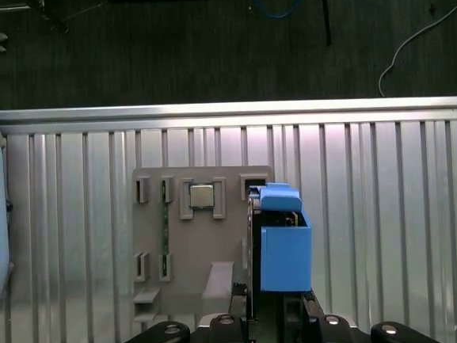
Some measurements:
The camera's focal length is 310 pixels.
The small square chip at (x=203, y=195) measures 3.3 cm across.
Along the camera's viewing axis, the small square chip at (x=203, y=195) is 44.6 cm out.
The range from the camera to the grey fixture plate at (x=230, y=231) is 45.9 cm.
